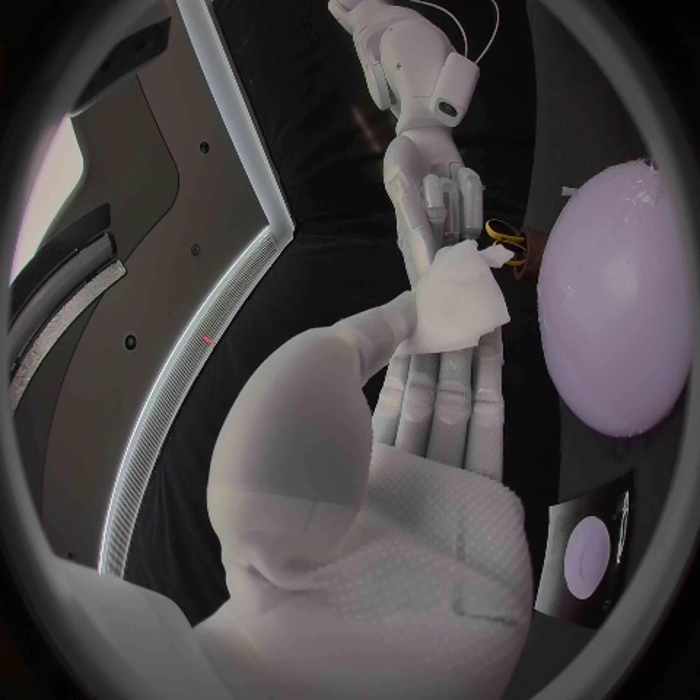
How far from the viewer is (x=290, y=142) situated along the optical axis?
0.939 metres

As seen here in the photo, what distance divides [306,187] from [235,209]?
0.496 metres

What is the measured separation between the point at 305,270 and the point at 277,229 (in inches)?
19.64

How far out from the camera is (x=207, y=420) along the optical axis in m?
0.869

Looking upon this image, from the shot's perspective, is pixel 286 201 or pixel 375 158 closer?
pixel 375 158

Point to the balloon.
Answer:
(611, 290)

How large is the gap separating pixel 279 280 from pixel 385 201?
2.501 feet

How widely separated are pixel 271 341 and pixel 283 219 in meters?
0.885

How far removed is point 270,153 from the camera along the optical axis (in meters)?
1.061

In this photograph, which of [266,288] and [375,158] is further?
[266,288]

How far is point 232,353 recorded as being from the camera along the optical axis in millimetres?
1043

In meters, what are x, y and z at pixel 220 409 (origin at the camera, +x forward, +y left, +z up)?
(0.873, 0.678, -0.238)

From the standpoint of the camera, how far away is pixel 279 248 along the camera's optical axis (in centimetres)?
139.9

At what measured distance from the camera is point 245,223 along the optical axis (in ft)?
3.759

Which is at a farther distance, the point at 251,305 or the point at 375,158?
the point at 251,305

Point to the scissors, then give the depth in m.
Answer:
[503, 229], 0.273 m

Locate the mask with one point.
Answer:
[464,299]

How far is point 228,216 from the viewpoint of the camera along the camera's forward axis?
3.373ft

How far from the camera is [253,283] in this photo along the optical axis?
4.219 ft

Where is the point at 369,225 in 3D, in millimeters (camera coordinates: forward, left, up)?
(1080, -102, 598)
